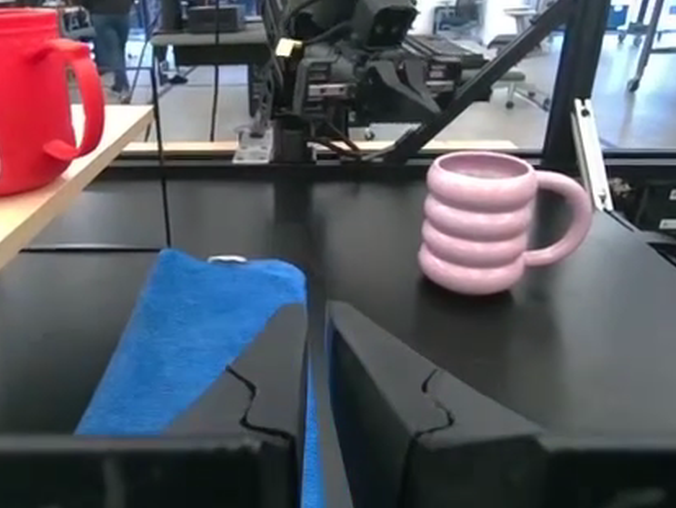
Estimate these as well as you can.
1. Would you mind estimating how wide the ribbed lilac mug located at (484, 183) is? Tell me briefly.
Looks like 0.14 m.
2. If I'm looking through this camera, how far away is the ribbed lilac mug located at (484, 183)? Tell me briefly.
About 0.41 m.
